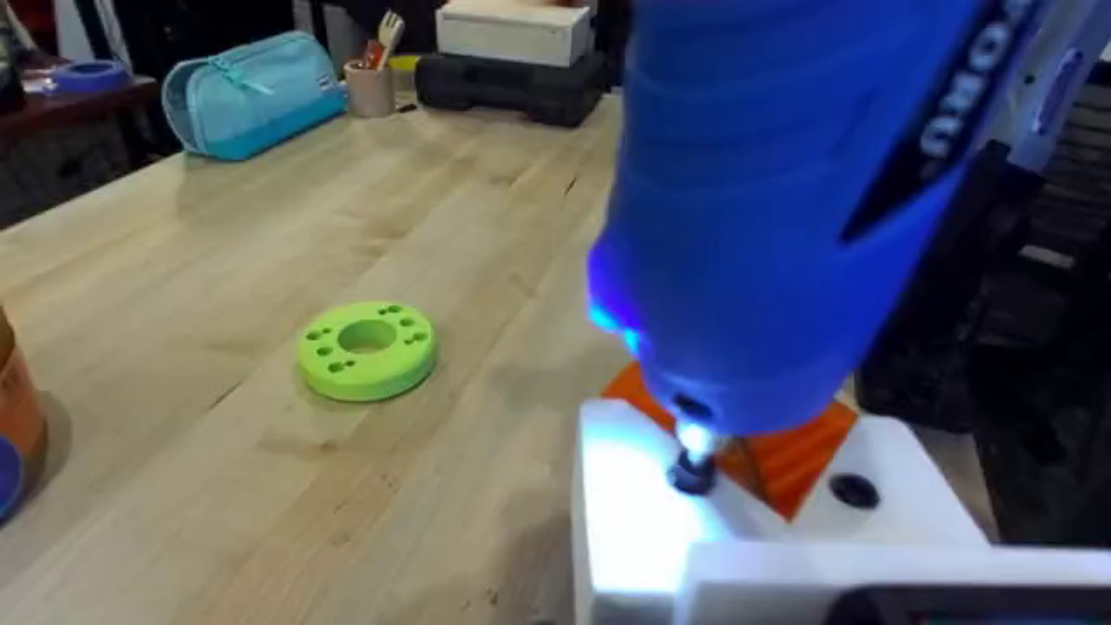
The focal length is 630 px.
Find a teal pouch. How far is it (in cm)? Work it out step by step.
Location: (252, 96)
Edges: (239, 46), (268, 148)
Span in the image = sqrt((268 - 239)^2 + (148 - 46)^2) = 106 px
Real span: about 11.3 cm
Distance from the camera = focal length * real span / span in the image = 630 * 11.3 / 106 = 67.2 cm
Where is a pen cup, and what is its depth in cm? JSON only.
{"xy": [368, 84], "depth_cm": 80.2}
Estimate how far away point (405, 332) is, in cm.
42.7
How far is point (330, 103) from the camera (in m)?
0.804
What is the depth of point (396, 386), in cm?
39.9
